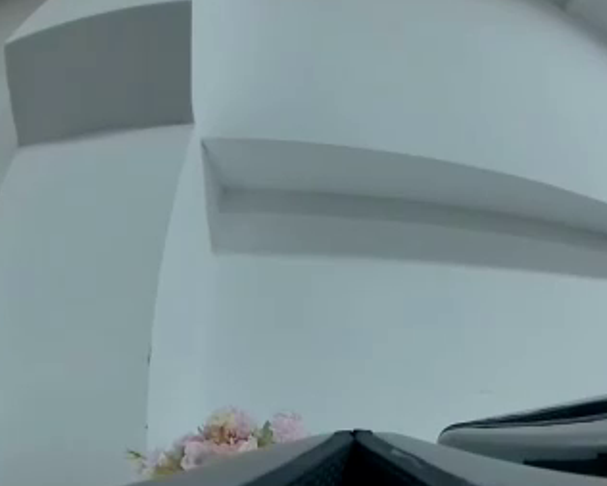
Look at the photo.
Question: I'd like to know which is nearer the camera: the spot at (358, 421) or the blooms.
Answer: the blooms

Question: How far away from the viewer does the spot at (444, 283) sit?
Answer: 57.8 cm

